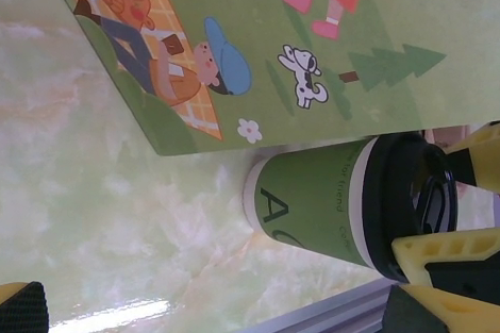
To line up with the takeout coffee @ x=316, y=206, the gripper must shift right.
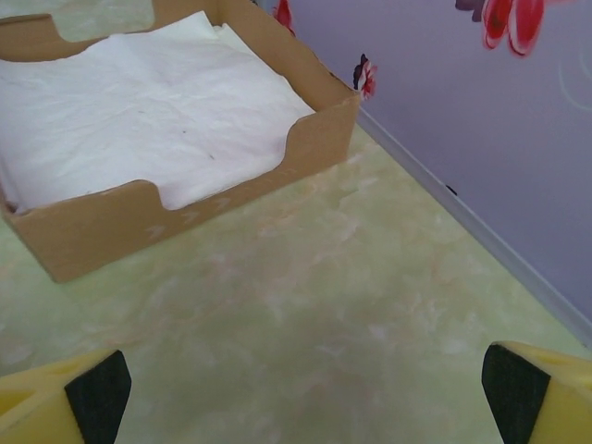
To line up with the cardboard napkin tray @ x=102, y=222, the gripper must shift left.
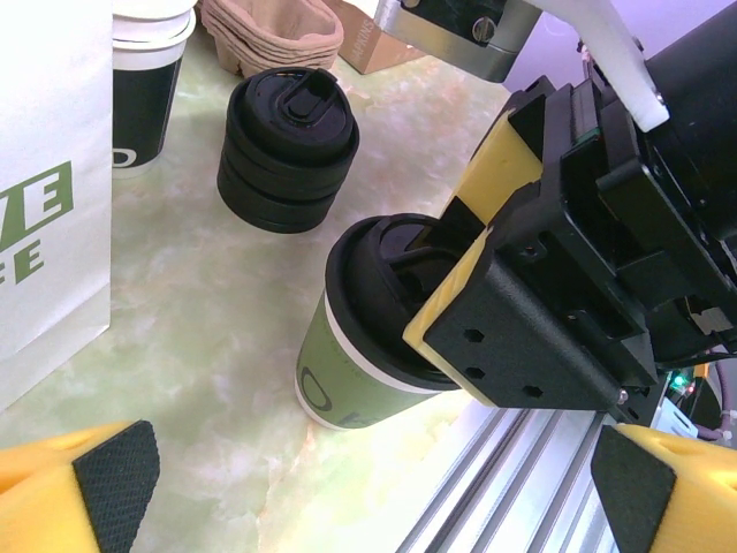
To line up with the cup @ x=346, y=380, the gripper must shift left.
